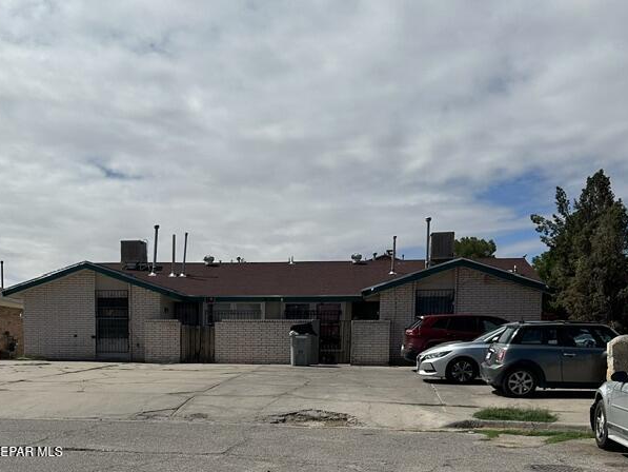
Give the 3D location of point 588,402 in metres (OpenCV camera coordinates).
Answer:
(5.25, 3.19, 11.99)

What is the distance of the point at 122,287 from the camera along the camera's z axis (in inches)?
968

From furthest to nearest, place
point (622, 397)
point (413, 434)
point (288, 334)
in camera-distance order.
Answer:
point (288, 334) → point (413, 434) → point (622, 397)

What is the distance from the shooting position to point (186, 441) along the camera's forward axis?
348 inches

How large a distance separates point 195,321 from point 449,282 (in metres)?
10.6

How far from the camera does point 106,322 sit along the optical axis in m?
24.6

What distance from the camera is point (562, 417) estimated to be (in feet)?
34.3

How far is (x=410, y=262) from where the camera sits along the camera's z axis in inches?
1171

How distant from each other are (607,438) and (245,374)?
37.3ft

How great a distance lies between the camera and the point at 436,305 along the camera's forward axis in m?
23.1

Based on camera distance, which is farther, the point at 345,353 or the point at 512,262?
the point at 512,262

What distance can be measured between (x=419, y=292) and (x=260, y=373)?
24.7 ft

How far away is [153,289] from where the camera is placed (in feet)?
78.2

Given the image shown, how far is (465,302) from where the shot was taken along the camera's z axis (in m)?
22.8

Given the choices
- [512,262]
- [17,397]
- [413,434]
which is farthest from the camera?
[512,262]

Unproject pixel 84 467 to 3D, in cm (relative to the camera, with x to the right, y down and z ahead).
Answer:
(-264, 266, 728)

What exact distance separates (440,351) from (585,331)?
11.9ft

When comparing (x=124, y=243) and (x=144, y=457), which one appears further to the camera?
(x=124, y=243)

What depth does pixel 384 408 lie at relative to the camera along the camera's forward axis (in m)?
11.8

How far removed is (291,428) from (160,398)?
3.88 meters

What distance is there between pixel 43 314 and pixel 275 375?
1191 cm

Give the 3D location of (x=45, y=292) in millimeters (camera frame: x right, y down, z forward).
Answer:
(-10538, 2215, 24850)

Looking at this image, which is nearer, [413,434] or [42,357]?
[413,434]
